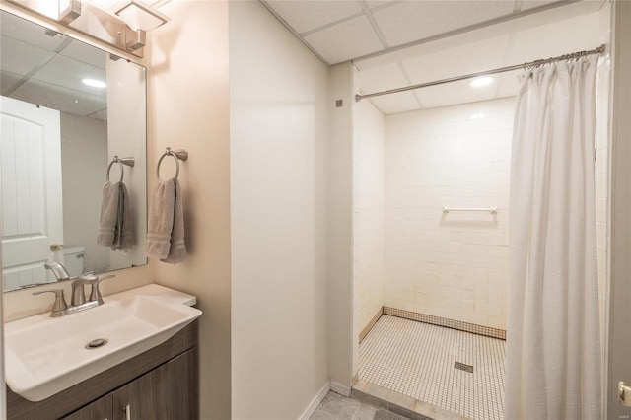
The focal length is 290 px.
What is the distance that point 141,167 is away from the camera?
5.12ft

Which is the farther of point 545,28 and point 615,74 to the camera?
point 545,28

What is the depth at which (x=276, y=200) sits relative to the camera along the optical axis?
1545 millimetres

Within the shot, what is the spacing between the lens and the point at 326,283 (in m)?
2.06

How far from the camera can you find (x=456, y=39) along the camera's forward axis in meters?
1.68

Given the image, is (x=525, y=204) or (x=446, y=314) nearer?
(x=525, y=204)

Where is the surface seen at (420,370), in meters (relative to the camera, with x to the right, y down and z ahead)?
(0.82, 1.25, 2.30)

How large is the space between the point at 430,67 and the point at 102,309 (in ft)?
8.00

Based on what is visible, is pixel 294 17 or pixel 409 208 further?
pixel 409 208

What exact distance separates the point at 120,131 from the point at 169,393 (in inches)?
49.4

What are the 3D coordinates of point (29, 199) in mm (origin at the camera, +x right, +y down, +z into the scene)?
(-1180, -43, 1212)

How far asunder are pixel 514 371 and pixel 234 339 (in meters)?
1.48

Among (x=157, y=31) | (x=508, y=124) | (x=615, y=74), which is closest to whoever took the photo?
(x=615, y=74)

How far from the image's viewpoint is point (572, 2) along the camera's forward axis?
138 centimetres

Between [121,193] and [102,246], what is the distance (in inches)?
10.8

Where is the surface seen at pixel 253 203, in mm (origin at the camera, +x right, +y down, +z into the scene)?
(-292, -30, 1396)

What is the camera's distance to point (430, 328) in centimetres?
299

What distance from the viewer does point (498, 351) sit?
257cm

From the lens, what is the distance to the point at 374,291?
3.06 meters

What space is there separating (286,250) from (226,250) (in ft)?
1.35

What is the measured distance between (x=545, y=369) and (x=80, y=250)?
2.33 meters

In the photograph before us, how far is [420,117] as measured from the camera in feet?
10.0

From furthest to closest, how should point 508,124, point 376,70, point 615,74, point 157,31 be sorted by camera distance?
point 508,124 → point 376,70 → point 157,31 → point 615,74
